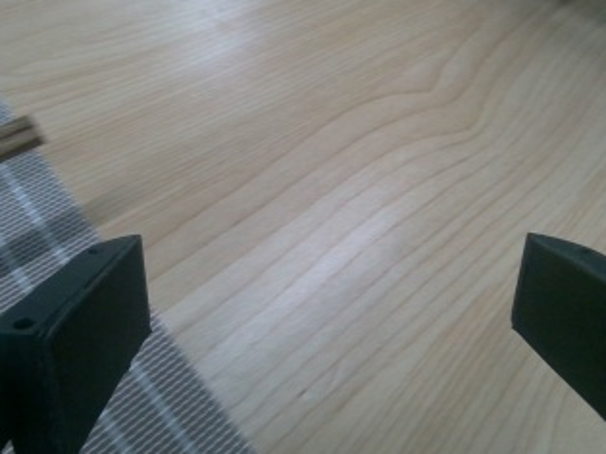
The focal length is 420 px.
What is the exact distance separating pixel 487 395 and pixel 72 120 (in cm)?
17.2

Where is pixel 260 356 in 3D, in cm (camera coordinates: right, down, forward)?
(-1.3, 3.8, 12.2)

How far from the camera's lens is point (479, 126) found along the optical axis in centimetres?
17.8

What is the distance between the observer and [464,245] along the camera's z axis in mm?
148

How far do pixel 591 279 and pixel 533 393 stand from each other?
6.8 centimetres

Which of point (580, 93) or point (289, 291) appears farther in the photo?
point (580, 93)

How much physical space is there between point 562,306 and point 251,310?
0.266 ft

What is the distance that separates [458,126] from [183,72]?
118 millimetres

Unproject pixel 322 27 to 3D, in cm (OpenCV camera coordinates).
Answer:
(0.9, -9.5, 19.8)

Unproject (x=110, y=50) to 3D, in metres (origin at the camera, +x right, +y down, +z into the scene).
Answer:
(-0.083, -0.076, 0.176)

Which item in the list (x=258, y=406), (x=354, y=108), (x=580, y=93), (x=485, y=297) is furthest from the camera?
(x=580, y=93)

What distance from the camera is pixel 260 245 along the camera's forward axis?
139 mm

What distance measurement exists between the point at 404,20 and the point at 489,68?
0.156 ft

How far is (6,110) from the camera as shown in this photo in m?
0.154

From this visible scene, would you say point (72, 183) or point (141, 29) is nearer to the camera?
point (72, 183)

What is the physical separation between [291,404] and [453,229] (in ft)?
0.271

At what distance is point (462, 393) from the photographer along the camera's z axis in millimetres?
124

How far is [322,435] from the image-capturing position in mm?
113

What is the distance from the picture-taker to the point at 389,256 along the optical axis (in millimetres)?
143

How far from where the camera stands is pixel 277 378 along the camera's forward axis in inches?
4.69

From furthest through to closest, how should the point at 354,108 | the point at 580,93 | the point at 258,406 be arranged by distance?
the point at 580,93 > the point at 354,108 > the point at 258,406

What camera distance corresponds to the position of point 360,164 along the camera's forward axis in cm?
16.1

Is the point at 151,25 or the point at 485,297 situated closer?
the point at 485,297
